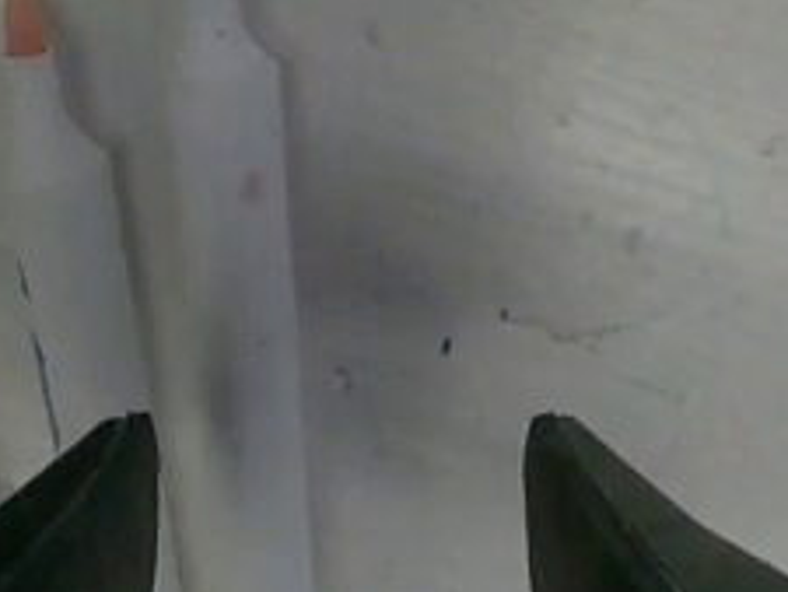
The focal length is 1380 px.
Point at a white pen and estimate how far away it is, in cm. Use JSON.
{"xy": [225, 89], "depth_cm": 15.9}
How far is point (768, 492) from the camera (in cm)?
18.5
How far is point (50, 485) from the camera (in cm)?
11.7
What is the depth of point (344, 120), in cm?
16.1
